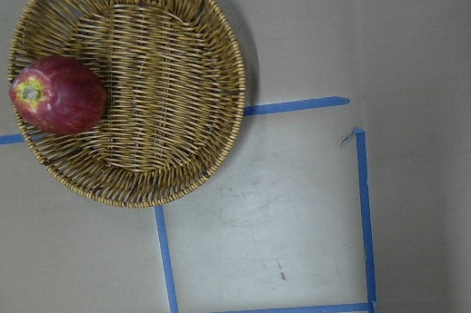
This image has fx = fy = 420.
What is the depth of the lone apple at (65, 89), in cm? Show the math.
Physical size ≈ 7.9 cm
Edge pixels: (31, 124), (88, 68)
Size in the image = sqrt((88 - 31)^2 + (124 - 68)^2) = 80 px
Distance from the camera = focal length * physical size / size in the image = 420 * 7.9 / 80 = 41.5 cm
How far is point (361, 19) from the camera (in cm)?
43.6
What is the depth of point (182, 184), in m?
0.456
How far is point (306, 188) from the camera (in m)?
0.470
